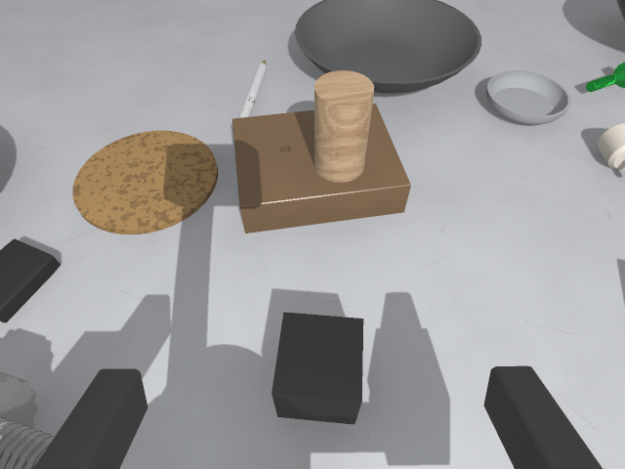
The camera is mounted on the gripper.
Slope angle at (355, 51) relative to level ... 0 deg
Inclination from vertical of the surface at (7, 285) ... 90 deg
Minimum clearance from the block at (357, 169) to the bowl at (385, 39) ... 0.016 m
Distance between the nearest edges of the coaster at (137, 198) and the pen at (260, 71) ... 0.022 m
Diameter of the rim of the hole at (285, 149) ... 0.006 m
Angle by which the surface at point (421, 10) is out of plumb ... 40 deg
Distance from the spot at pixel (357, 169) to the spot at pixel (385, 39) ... 0.196 m
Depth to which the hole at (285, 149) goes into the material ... 0.003 m
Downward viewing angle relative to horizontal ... 53 deg
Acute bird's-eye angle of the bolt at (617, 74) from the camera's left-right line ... 25 deg
